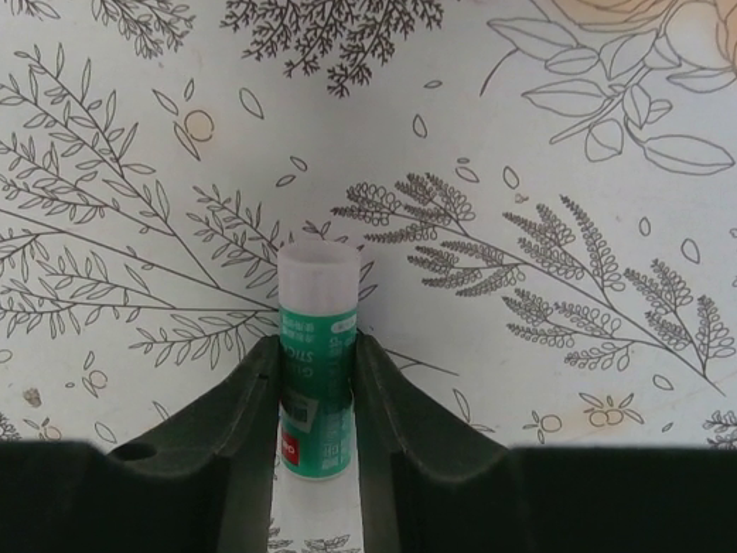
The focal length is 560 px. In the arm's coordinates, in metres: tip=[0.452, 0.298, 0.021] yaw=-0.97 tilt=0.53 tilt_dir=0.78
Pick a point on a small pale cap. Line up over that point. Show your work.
Small pale cap: at (317, 269)
Where the gripper would land: (317, 346)
Offset right in the picture ≈ 0.003 m
Offset up in the picture ≈ 0.027 m
Picture right, in the arm's axes = (cos(yaw), sin(yaw)) = (cos(-0.97), sin(-0.97)) = (0.565, -0.825)
Picture up, in the arm's axes = (-sin(yaw), cos(yaw)) = (0.825, 0.565)
Move = offset right × picture right + offset up × picture up = 0.003 × (0.565, -0.825) + 0.027 × (0.825, 0.565) = (0.024, 0.013) m
New position = tip + move = (0.452, 0.298) + (0.024, 0.013) = (0.476, 0.311) m
Distance to move = √(0.024² + 0.013²) = 0.027 m
Lined up before the move (within 0.02 m)? 0.027 ≥ 0.02, so no
